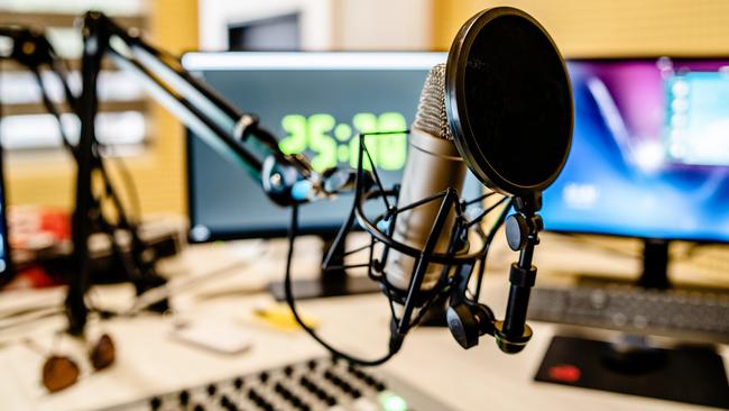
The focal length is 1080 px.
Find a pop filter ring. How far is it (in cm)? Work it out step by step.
Position in the image: (463, 112)
Edges: (479, 14), (508, 193)
Span in the image = sqrt((508 - 479)^2 + (193 - 14)^2) = 181 px
True span ≈ 13.8 cm
Distance from the camera = focal length * true span / span in the image = 1080 * 13.8 / 181 = 82.3 cm
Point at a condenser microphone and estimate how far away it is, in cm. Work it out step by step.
Position in the image: (426, 183)
Edges: (406, 289), (442, 64)
Span in the image = sqrt((442 - 406)^2 + (289 - 64)^2) = 228 px
True span ≈ 19.7 cm
Distance from the camera = focal length * true span / span in the image = 1080 * 19.7 / 228 = 93.3 cm
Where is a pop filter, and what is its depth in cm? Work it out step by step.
Position in the image: (508, 101)
Edges: (492, 9), (524, 193)
Span in the image = sqrt((524 - 492)^2 + (193 - 9)^2) = 187 px
True span ≈ 14.7 cm
Distance from the camera = focal length * true span / span in the image = 1080 * 14.7 / 187 = 84.9 cm
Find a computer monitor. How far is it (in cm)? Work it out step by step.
Position in the image: (306, 128)
Edges: (187, 198), (445, 54)
Span in the image = sqrt((445 - 187)^2 + (198 - 54)^2) = 295 px
True span ≈ 47.8 cm
Distance from the camera = focal length * true span / span in the image = 1080 * 47.8 / 295 = 175.0 cm
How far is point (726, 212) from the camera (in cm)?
169.4
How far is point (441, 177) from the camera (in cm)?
92.5
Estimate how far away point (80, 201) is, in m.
1.464
